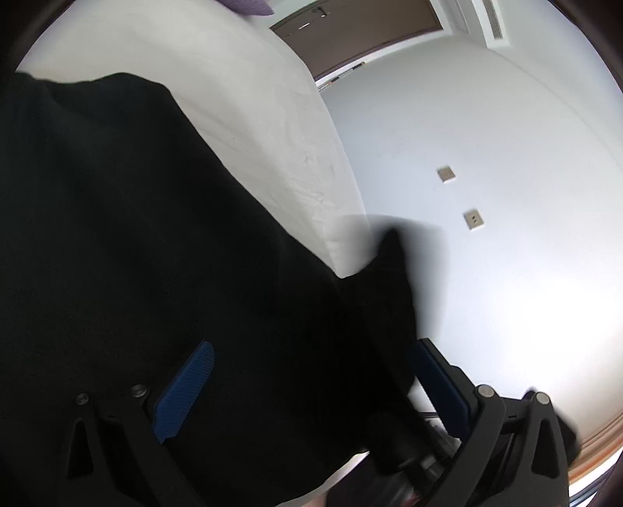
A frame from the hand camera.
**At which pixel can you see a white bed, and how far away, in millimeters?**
(241, 90), 267 millimetres

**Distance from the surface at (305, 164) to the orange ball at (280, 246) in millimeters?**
not in this picture

